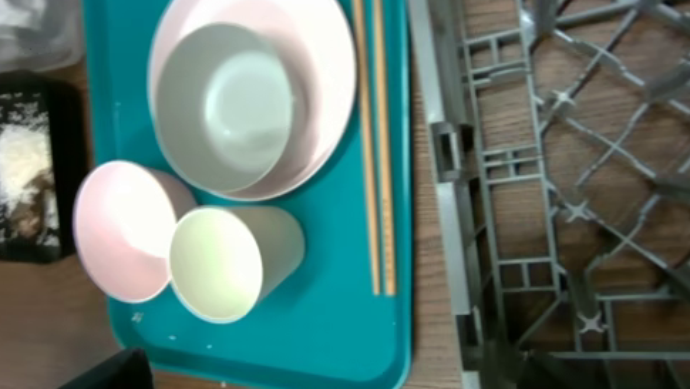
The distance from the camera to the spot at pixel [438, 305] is 33.5 centimeters.
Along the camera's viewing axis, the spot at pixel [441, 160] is 23.2 centimeters out.
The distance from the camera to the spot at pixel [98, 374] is 7.7 centimeters.
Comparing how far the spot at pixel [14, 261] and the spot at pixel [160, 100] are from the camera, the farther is the spot at pixel [14, 261].
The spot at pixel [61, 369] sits 50.3 centimeters from the camera.
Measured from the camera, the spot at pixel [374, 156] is 34.1 centimeters away.
